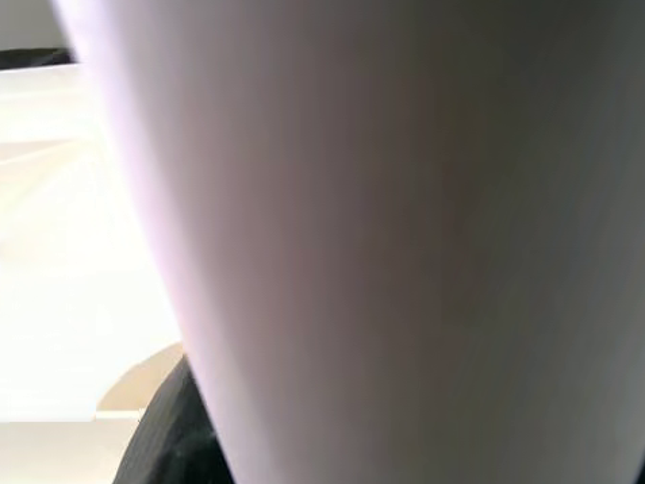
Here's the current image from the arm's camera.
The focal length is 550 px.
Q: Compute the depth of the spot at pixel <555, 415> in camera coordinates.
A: 56 millimetres
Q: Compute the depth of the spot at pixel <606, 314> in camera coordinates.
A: 50 millimetres
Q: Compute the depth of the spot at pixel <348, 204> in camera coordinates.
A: 46 millimetres
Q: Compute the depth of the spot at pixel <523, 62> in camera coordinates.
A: 39 millimetres
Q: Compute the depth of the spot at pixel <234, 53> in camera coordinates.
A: 44 millimetres
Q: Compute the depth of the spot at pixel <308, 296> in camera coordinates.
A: 52 millimetres
